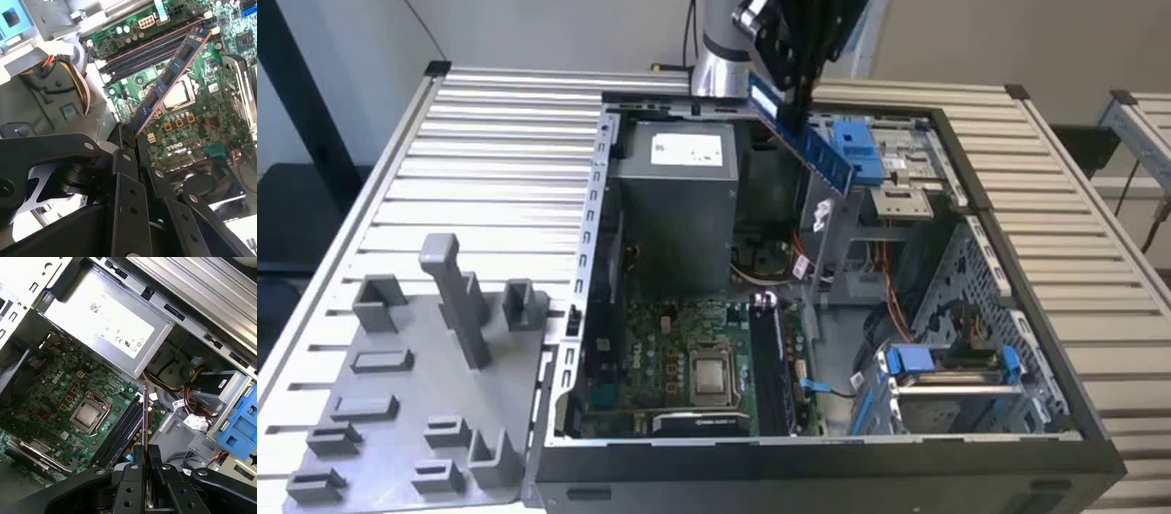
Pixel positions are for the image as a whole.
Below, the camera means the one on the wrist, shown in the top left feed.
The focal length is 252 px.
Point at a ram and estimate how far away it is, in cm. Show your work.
Position in the image: (174, 76)
Edge pixels: (133, 128), (203, 28)
Size in the image = sqrt((203 - 133)^2 + (128 - 28)^2) = 122 px
Actual size ≈ 7.1 cm
Depth = focal length * actual size / size in the image = 252 * 7.1 / 122 = 14.7 cm
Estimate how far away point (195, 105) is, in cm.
37.8
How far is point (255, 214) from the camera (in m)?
0.28
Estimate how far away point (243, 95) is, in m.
0.30
